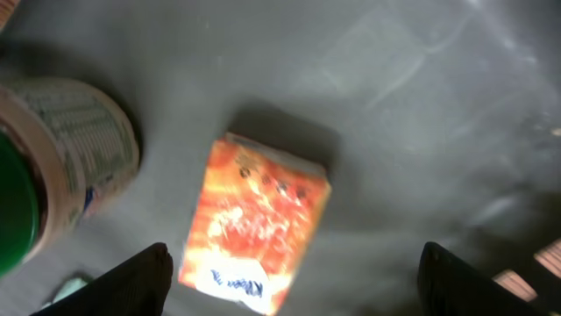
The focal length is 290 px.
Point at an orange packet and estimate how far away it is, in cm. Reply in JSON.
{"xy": [255, 223], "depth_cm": 12.6}
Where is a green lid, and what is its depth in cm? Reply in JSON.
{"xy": [14, 206], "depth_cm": 8.2}
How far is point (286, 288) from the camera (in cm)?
13.4
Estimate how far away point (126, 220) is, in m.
0.162
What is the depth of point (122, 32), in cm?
13.2
